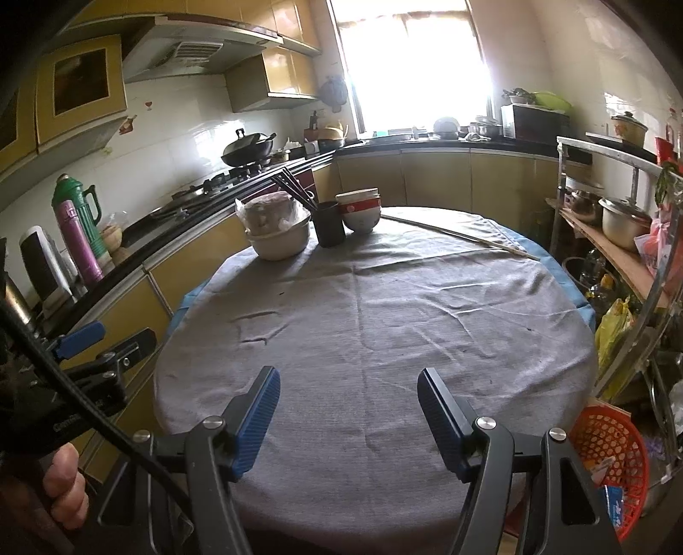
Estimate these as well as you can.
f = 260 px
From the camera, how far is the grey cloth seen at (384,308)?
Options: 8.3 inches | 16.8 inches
16.8 inches
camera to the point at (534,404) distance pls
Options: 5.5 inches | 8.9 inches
8.9 inches
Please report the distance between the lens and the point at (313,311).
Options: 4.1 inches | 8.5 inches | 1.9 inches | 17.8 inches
17.8 inches
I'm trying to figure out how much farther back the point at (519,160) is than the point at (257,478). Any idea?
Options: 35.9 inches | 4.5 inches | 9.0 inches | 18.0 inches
35.9 inches
